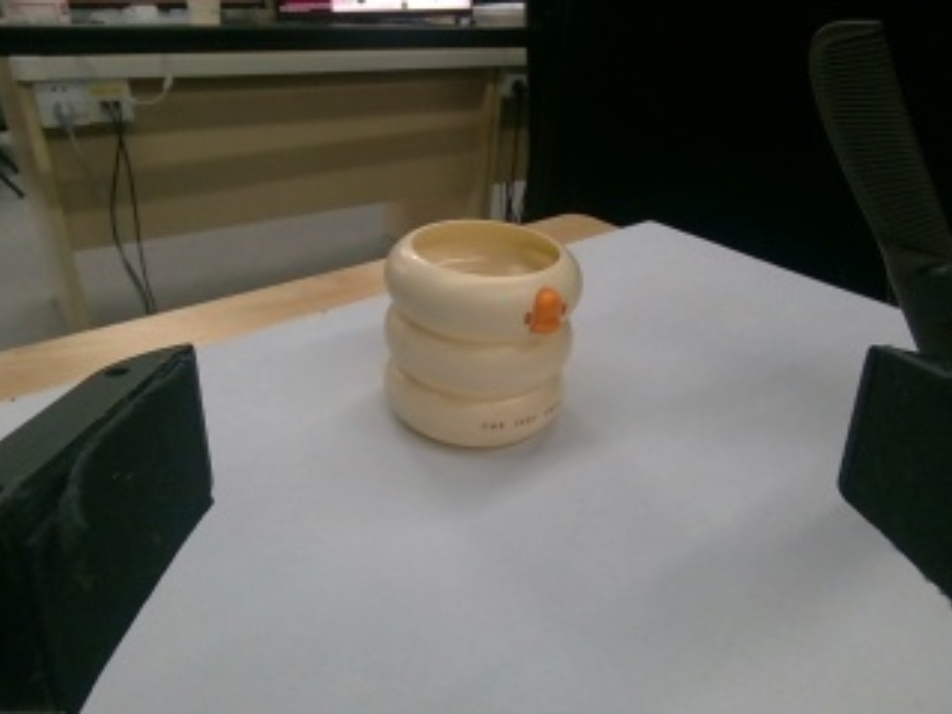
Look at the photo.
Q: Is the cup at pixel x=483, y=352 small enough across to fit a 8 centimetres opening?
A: nope
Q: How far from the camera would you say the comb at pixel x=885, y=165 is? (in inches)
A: 10.6 inches
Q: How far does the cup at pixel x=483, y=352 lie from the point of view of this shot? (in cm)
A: 31.6 centimetres
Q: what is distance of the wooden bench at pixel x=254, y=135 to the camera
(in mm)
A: 1544 millimetres
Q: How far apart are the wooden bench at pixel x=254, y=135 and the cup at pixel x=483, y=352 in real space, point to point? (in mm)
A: 1426 millimetres
